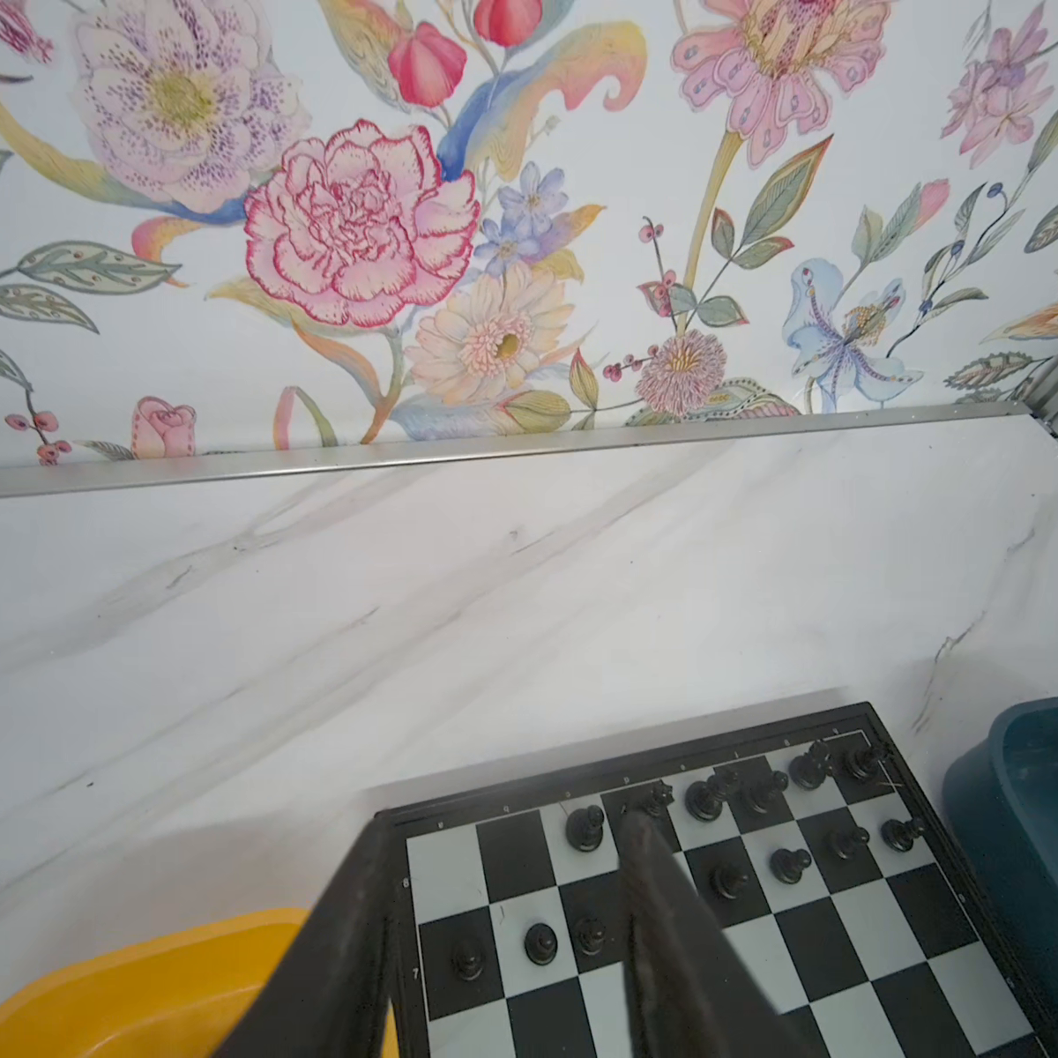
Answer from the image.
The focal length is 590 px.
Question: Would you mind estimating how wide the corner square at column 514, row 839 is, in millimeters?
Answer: 35 mm

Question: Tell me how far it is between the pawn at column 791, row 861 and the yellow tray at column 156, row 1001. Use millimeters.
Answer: 308 mm

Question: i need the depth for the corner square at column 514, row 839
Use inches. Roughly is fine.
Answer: 12 in

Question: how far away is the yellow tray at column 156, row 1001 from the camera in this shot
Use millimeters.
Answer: 260 mm

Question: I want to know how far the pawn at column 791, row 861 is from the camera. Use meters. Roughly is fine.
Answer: 0.31 m

